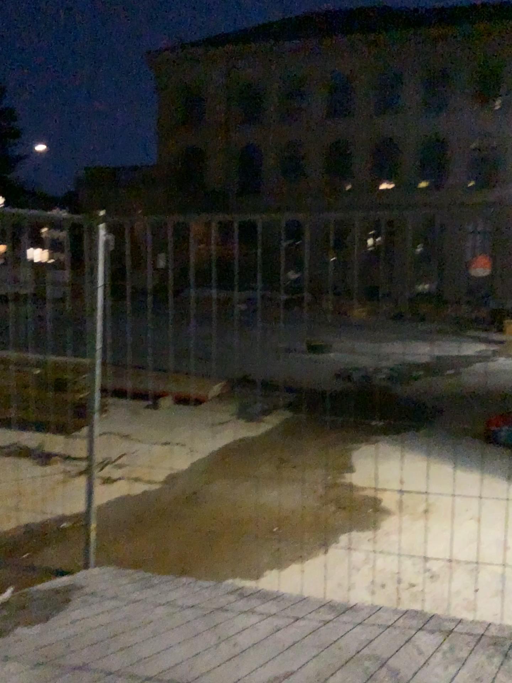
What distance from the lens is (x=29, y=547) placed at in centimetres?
333

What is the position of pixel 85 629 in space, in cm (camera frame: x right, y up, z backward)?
(-68, -118, -227)

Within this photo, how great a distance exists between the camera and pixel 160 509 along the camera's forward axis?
13.5 ft

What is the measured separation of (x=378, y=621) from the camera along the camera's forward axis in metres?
2.29

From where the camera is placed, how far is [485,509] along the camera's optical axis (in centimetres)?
410

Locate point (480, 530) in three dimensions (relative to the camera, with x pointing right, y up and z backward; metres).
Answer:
(1.50, -1.31, -3.78)

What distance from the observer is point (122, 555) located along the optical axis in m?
3.41

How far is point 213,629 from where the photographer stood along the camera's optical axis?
7.30 ft

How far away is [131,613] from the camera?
7.76ft

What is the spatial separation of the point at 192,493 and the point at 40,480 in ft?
3.88

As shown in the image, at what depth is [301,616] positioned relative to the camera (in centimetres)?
234

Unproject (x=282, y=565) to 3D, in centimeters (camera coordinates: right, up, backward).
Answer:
(16, -134, -330)

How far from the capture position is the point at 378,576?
3162mm

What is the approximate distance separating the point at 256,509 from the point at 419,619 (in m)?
1.90
